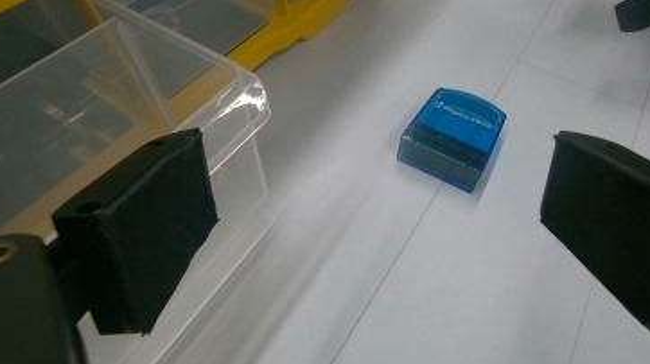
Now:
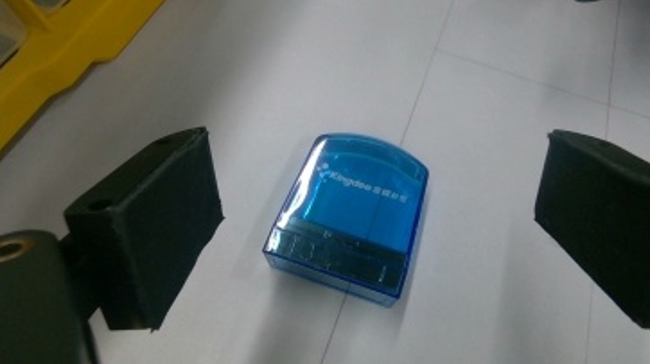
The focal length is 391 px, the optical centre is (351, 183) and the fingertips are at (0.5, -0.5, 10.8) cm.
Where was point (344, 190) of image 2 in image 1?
[452, 116]
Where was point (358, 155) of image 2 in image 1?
[462, 100]
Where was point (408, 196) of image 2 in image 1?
[493, 125]
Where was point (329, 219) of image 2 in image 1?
[442, 129]
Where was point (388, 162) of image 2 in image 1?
[481, 107]
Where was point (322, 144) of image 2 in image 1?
[439, 92]
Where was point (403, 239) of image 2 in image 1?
[487, 146]
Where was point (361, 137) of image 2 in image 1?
[465, 92]
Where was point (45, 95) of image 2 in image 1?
[273, 50]
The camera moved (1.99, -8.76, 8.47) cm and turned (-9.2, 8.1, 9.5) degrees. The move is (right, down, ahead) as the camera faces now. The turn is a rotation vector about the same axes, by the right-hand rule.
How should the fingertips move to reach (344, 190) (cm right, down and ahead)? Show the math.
Same point in image 1: (452, 116)
Lens distortion: small
Corrected for the turn = (452, 116) rotated by (9.2, -8.1, -9.5) degrees = (380, 40)
Parallax in y = 40 - 190 = -150 px
Pixels from centre = 40 - 183 = -143 px
Depth = (focal length · move down - pixels from centre · move ahead) / parallax = (391 · (-8.76) - (-143) · 8.47) / (-150) = (-3425.16 - (-1211.21)) / (-150) = -2213.95 / (-150) = 14.8 cm
Right of the camera = (x - centre x) · depth / focal length = (344 - 351) · 14.8 / 391 = -0.3 cm
Down from the camera = (y - centre y) · depth / focal length = (190 - 183) · 14.8 / 391 = 0.3 cm
From the fingertips = (right, down, depth) - fingertips = (-0.3, 0.3, 14.8) - (0.5, -0.5, 10.8) = (-0.8, 0.8, 4.0) cm
Would the fingertips close on that exact spot? no
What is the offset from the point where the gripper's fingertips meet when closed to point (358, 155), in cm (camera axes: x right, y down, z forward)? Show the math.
Same point in image 1: (462, 100)
Lens distortion: small
Corrected for the turn = (462, 100) rotated by (9.2, -8.1, -9.5) degrees = (388, 22)
Parallax in y = 22 - 155 = -133 px
Pixels from centre = 22 - 183 = -161 px
Depth = (focal length · move down - pixels from centre · move ahead) / parallax = (391 · (-8.76) - (-161) · 8.47) / (-133) = (-3425.16 - (-1363.67)) / (-133) = -2061.49 / (-133) = 15.5 cm
Right of the camera = (x - centre x) · depth / focal length = (358 - 351) · 15.5 / 391 = 0.3 cm
Down from the camera = (y - centre y) · depth / focal length = (155 - 183) · 15.5 / 391 = -1.1 cm
From the fingertips = (right, down, depth) - fingertips = (0.3, -1.1, 15.5) - (0.5, -0.5, 10.8) = (-0.2, -0.6, 4.7) cm
Would the fingertips close on that exact spot? no
